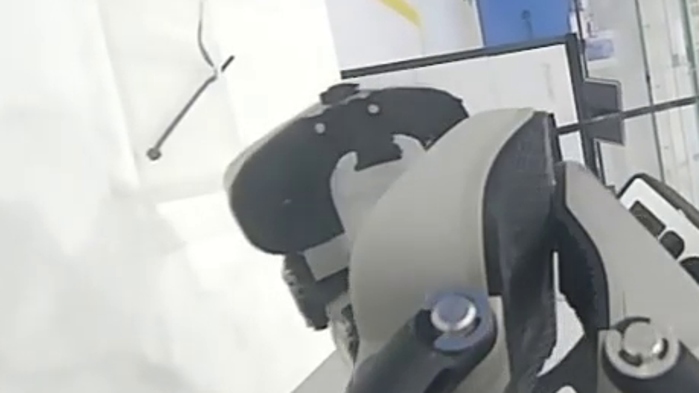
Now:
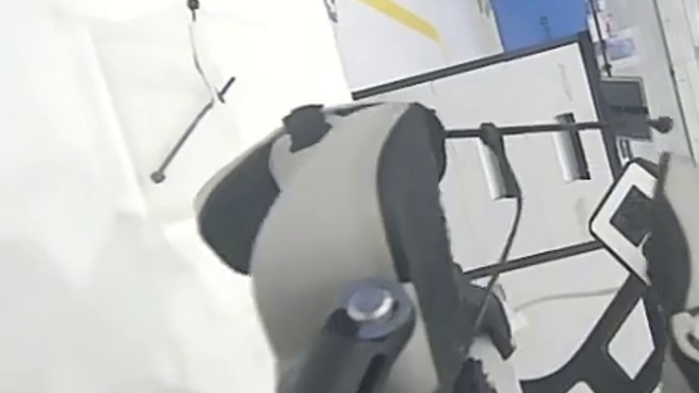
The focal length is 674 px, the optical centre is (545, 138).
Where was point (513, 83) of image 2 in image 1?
[498, 77]
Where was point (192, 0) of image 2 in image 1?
out of view
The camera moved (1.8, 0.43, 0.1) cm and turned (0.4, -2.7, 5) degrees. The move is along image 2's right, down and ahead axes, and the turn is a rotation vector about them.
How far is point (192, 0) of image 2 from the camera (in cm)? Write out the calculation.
Same point in image 1: out of view, so can't triangulate
Estimated depth ~ 37.0 cm
